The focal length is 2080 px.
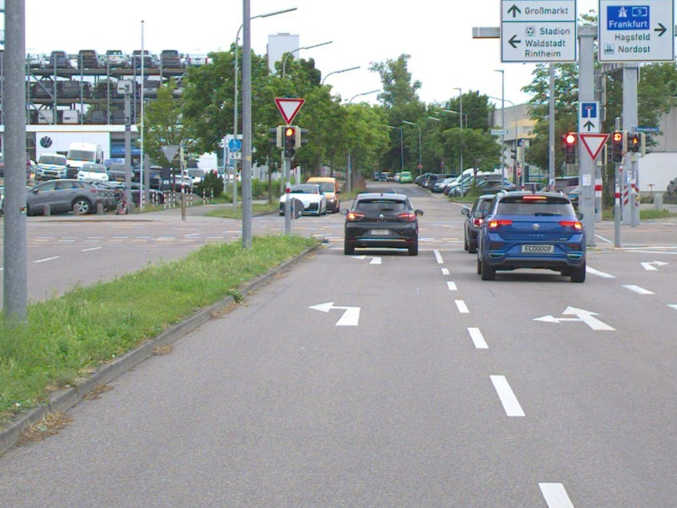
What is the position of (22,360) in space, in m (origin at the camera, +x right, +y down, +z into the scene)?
(-2.28, 0.77, 15.13)

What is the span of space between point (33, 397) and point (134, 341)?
4.55 metres

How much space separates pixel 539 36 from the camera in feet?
185

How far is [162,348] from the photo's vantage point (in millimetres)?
17880

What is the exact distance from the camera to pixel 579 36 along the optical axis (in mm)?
56281

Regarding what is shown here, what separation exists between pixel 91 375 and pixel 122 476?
3495 millimetres

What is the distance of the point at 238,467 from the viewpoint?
445 inches

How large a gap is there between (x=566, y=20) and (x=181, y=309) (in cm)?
3551

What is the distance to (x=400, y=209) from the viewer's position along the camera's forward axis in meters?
47.6

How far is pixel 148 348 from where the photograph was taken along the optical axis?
57.4 ft

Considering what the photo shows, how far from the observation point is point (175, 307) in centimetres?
2226

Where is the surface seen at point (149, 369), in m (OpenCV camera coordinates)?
(-1.52, 0.92, 16.77)

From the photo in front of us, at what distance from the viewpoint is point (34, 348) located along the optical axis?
15.1 metres

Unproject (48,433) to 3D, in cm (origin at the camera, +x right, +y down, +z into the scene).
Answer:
(-171, 105, 1233)

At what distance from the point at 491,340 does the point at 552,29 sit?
3650 cm

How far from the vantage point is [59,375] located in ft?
46.0
